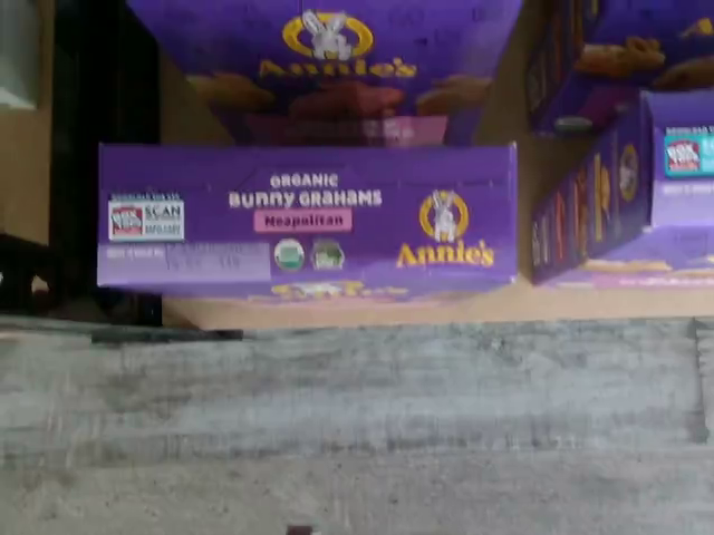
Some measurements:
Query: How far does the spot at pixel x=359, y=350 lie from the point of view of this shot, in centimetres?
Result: Approximately 48.5 centimetres
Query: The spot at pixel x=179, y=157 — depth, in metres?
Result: Approximately 0.220 metres
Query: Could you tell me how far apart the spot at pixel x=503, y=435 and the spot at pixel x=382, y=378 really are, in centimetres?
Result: Approximately 9.3 centimetres
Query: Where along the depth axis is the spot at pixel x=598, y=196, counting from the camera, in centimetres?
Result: Approximately 27.0 centimetres
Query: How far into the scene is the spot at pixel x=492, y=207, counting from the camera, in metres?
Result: Approximately 0.214 metres
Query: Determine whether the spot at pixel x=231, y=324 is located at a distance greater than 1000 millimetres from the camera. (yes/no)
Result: No
